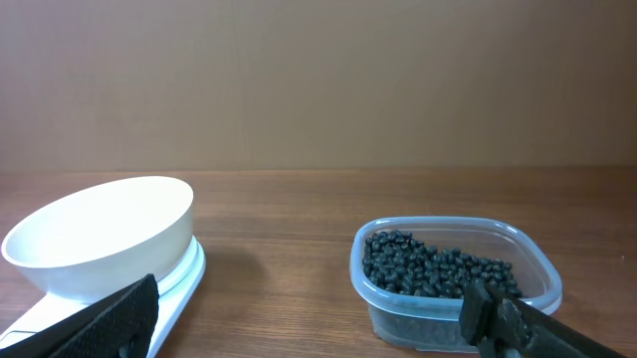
- To get rid of the part of the white scale near 54,308 with a single half-width crop, which side should I cut away, left or right?
= left
- Would nudging the camera rightward bring the white scale near 54,308 closer to the middle of the view?
= no
